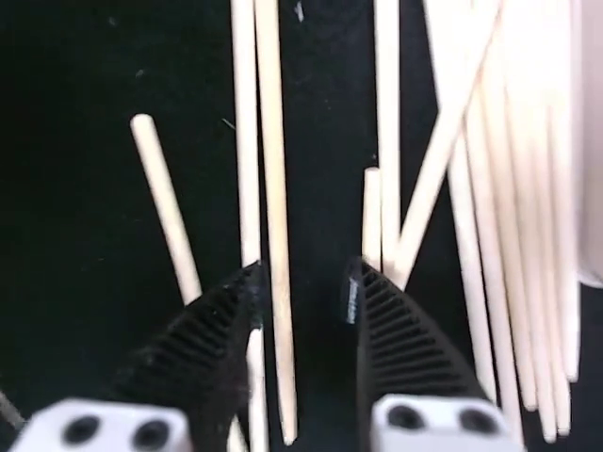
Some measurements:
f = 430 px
> Does point (505, 85) lie farther from the camera than point (19, 337)? (Y/N)
N
> Does point (43, 348) lie farther from the camera than the loose chopsticks located at (273, 187)? (Y/N)
Y
> distance from camera to point (155, 109), in centimetres? Number only.
12.0
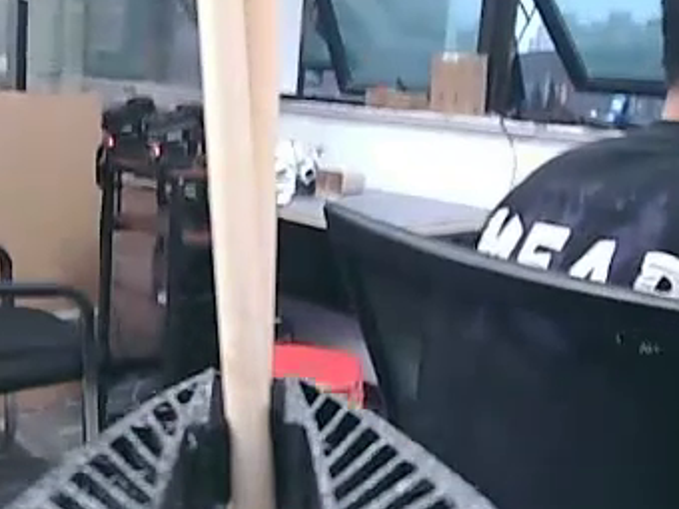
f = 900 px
> Does point (634, 330) lie farther from the camera than point (164, 358)? (Y/N)
N
> Does point (472, 158) lie farther from the camera than point (62, 338)? (Y/N)
Y
> distance from camera to point (440, 118), in centimetres? Number only.
241.4
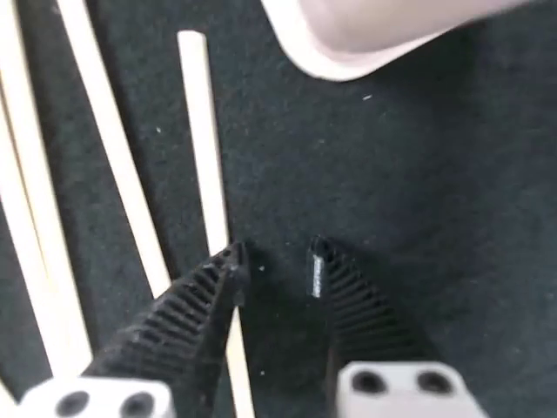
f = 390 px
> distance from camera to point (88, 197), in centimetres? Number only.
11.2
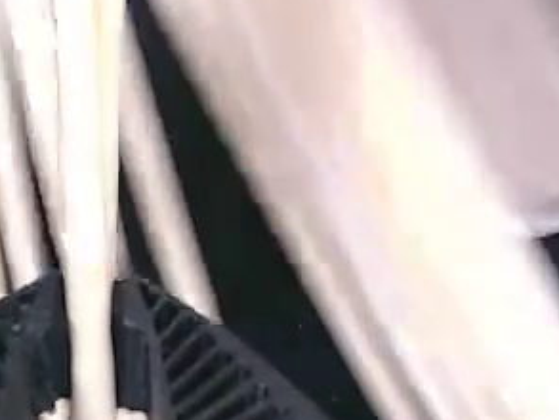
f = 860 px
> distance from camera to point (443, 163), in centimetres? Number only.
19.7
